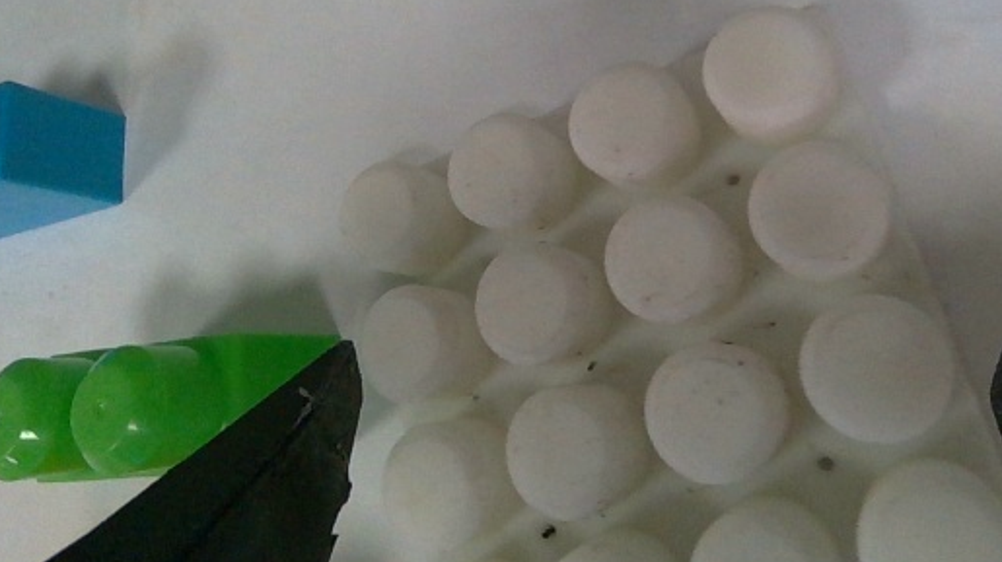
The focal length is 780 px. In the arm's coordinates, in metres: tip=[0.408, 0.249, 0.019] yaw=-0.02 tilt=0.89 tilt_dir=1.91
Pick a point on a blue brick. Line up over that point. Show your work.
Blue brick: pixel (49, 154)
Where the gripper would land: (730, 377)
Error right in the picture: about -0.195 m
Error up in the picture: about 0.062 m
Picture right, in the arm's axes = (cos(yaw), sin(yaw)) = (cos(-0.02), sin(-0.02)) = (1.000, -0.020)
Picture up, in the arm's axes = (-sin(yaw), cos(yaw)) = (0.020, 1.000)
Move = error right * picture right + error up * picture up = -0.195 * (1.000, -0.020) + 0.062 * (0.020, 1.000) = (-0.194, 0.066) m
Goal = tip + move = (0.408, 0.249) + (-0.194, 0.066) = (0.214, 0.315) m
Distance to move = sqrt((-0.194)^2 + 0.066^2) = 0.205 m
Lined up to begin with (within 0.02 m)? 0.205 >= 0.02, so no
